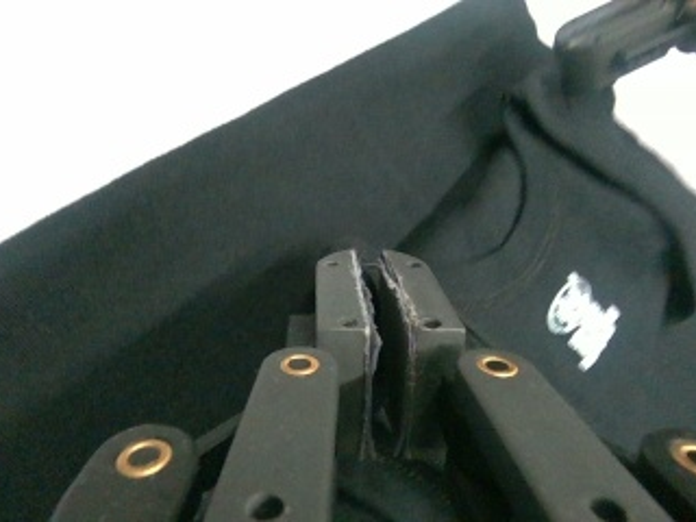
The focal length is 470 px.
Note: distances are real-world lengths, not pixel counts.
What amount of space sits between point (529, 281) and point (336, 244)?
0.070 metres

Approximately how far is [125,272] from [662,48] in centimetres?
22.1

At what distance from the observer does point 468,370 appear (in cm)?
7.0

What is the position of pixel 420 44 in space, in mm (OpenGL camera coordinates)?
(34, 101, -221)

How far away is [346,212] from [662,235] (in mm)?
148

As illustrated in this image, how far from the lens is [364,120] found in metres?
0.183

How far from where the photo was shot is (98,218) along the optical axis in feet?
0.385

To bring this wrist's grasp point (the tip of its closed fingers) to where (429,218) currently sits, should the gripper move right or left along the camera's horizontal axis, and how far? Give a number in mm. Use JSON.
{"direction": "right", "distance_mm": 25}

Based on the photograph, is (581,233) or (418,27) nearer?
(581,233)

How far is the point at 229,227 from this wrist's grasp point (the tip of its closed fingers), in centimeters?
4.7

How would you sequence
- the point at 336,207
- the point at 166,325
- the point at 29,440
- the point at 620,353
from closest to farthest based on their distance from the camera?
the point at 29,440 → the point at 166,325 → the point at 336,207 → the point at 620,353

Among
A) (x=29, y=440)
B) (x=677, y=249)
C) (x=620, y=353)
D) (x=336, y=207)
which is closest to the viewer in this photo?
(x=29, y=440)

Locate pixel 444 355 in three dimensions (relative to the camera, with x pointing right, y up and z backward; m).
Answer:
(0.016, -0.015, -0.078)

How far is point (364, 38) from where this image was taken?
221 mm

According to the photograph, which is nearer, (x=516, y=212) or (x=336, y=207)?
(x=336, y=207)

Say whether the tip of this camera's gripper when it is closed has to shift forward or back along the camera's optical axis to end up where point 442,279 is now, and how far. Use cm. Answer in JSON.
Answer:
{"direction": "forward", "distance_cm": 3.5}

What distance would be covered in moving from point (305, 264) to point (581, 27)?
16.5 centimetres

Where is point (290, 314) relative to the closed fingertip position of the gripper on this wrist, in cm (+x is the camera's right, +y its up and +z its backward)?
(-2.0, -0.7, -1.4)

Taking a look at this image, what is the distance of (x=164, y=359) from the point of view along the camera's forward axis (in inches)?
4.36

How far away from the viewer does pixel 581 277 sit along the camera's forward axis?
183mm

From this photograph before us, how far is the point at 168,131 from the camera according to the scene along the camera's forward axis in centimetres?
14.6

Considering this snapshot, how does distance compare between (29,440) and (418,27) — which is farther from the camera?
(418,27)

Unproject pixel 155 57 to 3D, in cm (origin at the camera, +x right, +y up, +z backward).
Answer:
(-6.6, 7.0, -15.8)

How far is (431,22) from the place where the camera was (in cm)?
23.2

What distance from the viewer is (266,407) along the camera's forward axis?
6.1cm

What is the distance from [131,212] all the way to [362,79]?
111 millimetres
